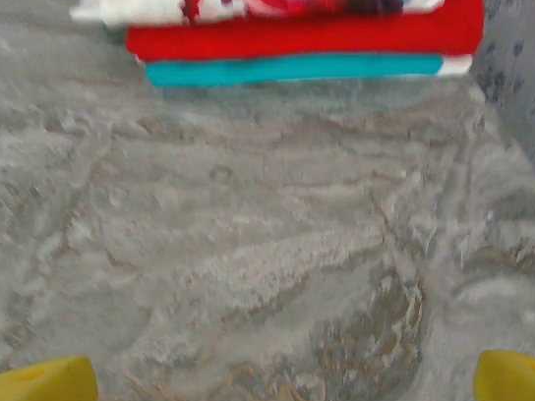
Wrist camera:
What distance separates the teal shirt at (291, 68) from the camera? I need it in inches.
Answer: It's 10.5 in away.
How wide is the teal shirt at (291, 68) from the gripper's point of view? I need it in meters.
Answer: roughly 0.017 m
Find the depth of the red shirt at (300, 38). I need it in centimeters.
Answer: 26.1 cm or so.
